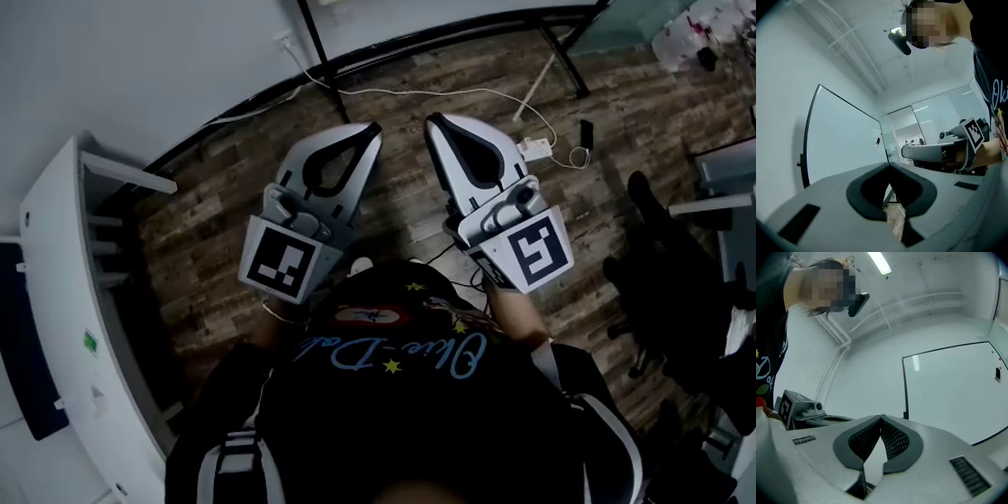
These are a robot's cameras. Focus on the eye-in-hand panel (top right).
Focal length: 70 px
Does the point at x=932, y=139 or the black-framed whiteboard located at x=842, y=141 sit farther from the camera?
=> point at x=932, y=139
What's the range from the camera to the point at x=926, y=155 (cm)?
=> 11.8
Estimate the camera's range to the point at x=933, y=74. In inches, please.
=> 87.6
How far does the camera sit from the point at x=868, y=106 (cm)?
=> 208.0
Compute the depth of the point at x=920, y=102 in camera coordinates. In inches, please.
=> 87.8
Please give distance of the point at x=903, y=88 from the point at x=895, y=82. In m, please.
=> 0.513
